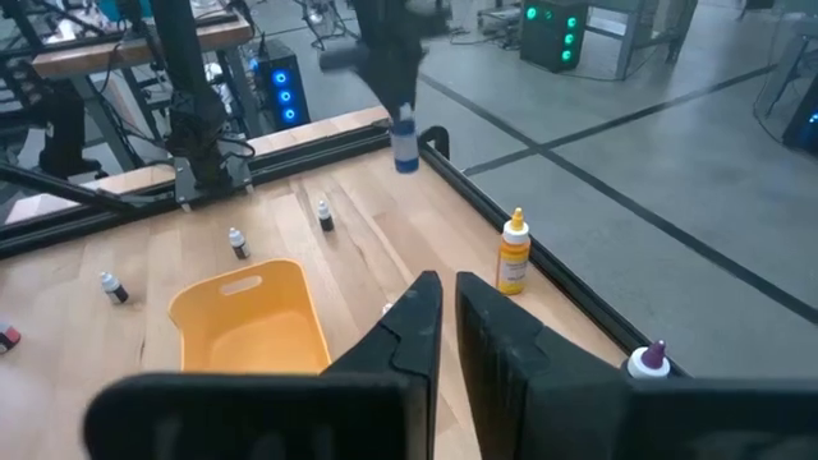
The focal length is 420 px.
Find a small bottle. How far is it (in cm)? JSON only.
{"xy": [111, 286], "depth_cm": 53.2}
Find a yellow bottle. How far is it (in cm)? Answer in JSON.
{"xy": [515, 243], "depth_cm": 46.5}
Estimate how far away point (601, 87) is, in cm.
303.2
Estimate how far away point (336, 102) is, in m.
3.20
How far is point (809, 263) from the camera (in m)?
1.56
